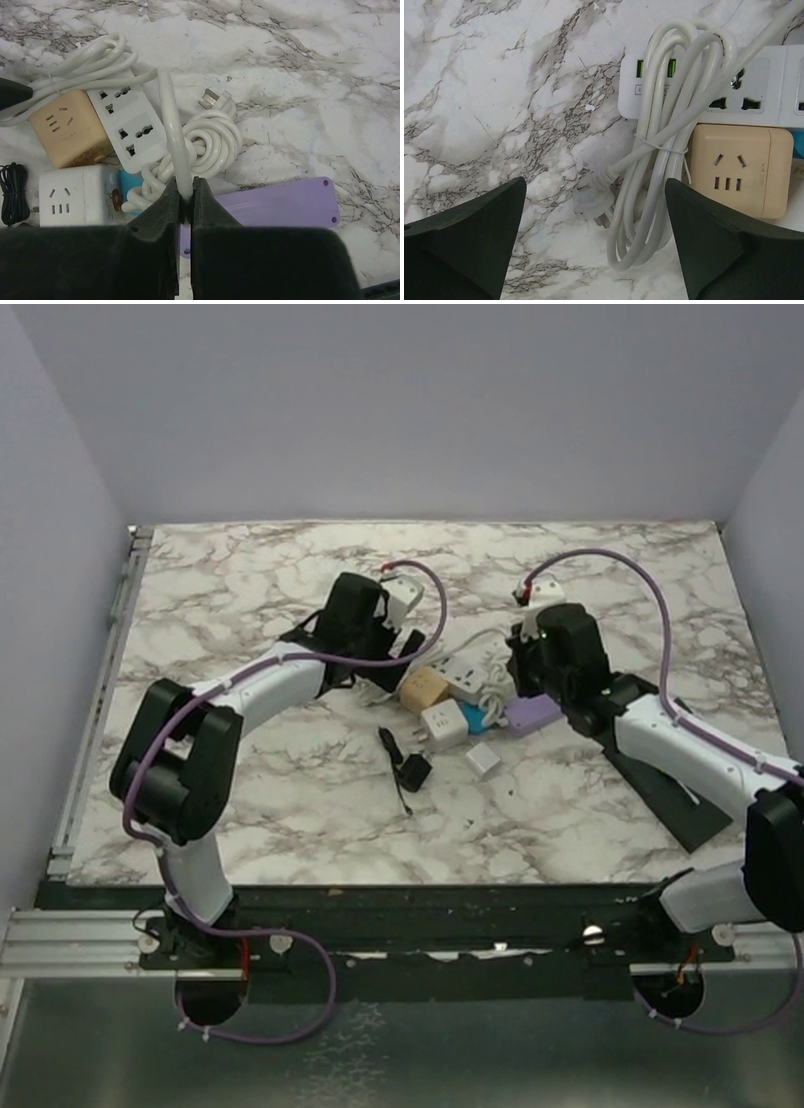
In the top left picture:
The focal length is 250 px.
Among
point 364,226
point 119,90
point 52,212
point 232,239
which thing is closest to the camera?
point 232,239

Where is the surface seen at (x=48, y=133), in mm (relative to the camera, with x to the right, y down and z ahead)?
(-140, -17, 221)

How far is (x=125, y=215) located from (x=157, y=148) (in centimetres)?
9.6

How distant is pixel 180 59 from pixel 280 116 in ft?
0.442

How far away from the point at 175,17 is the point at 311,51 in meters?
0.169

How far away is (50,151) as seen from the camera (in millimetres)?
220

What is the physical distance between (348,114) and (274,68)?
10.0 cm

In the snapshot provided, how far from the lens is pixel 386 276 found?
0.848 ft

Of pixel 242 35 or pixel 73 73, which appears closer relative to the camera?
pixel 73 73

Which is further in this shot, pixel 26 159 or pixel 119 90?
pixel 26 159

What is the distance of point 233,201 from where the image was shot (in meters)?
0.264

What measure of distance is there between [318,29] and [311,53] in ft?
0.106

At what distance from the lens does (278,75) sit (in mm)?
286

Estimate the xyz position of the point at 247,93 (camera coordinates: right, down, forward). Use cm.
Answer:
(5.2, -6.8, 28.4)

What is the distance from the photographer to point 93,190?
21.6 cm

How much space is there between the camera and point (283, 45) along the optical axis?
291 mm

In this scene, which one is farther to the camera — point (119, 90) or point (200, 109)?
point (200, 109)

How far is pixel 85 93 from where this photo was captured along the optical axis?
23.2 cm

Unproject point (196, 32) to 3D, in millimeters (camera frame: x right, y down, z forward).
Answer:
(-6, -144, 293)

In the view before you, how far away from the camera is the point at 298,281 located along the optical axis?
3.8 cm

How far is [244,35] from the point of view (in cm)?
29.3

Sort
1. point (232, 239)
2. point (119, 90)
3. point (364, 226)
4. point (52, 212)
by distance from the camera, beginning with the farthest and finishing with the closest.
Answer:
point (364, 226) > point (119, 90) > point (52, 212) > point (232, 239)

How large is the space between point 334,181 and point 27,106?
0.322 metres
